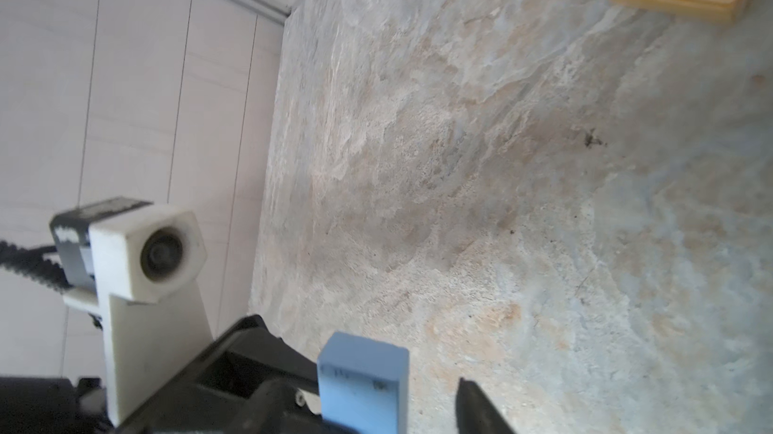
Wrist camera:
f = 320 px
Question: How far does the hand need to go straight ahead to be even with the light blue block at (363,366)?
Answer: The forward offset of the light blue block at (363,366) from the gripper's fingertips along the gripper's axis is 11 mm.

